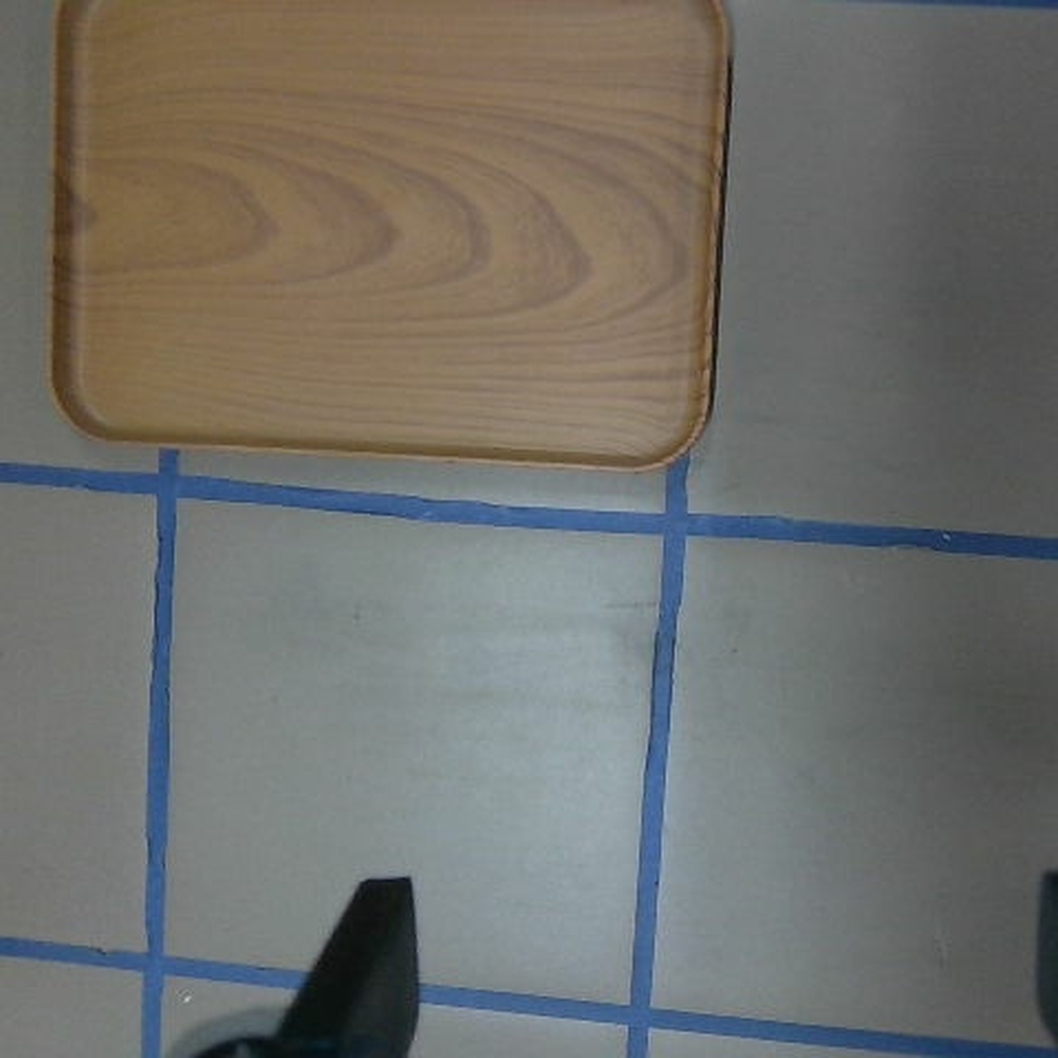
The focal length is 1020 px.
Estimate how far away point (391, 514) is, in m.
0.477
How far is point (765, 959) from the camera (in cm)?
48.1
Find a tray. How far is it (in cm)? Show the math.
Pixel: (358, 225)
Endpoints: (54, 233), (717, 233)
Span in the image = 717 - 54 = 663 px
Real span ≈ 30.8 cm
Depth = focal length × real span / span in the image = 1020 × 30.8 / 663 = 47.4 cm
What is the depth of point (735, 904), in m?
0.480
